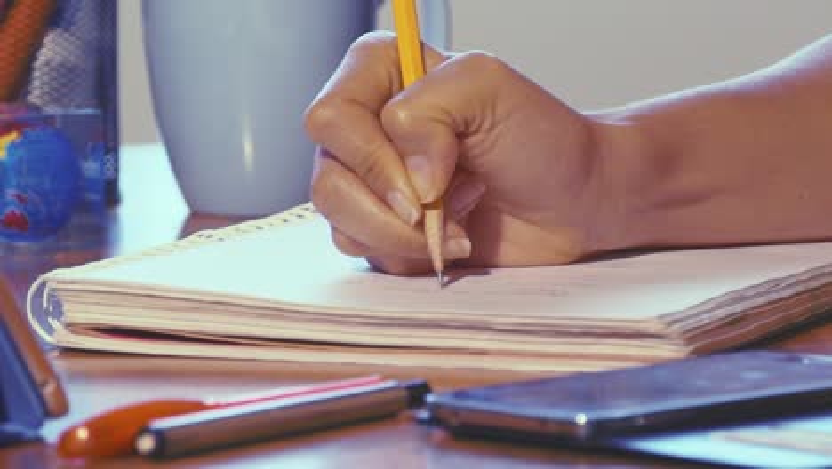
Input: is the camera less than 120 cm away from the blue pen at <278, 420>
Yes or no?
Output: yes
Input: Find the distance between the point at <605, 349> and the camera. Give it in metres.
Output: 0.817 m
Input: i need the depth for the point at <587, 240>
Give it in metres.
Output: 0.982 m
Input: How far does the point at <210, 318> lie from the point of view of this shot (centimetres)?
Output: 87.1 cm
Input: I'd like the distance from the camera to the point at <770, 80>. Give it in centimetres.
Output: 109.0 cm
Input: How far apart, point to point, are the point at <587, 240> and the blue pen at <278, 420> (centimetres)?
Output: 27.9 cm
